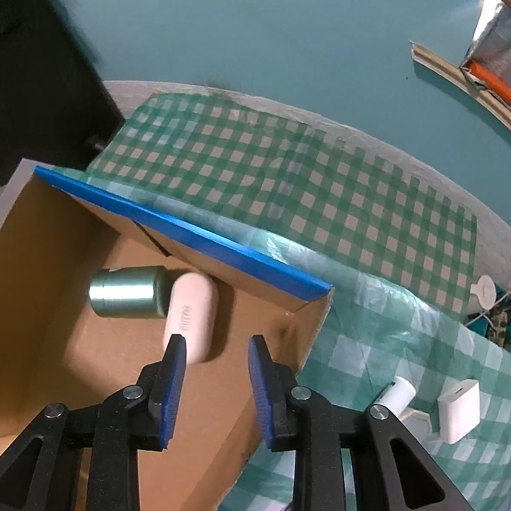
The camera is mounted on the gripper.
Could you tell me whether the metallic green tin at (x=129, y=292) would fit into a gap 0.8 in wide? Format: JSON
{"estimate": false}
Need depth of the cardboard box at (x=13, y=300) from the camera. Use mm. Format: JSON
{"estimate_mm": 191}
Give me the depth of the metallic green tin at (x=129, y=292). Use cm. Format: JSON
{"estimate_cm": 19.8}
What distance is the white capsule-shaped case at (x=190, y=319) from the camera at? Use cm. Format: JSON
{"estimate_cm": 20.1}
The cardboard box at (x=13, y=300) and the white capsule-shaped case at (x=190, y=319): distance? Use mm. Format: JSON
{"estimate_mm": 168}
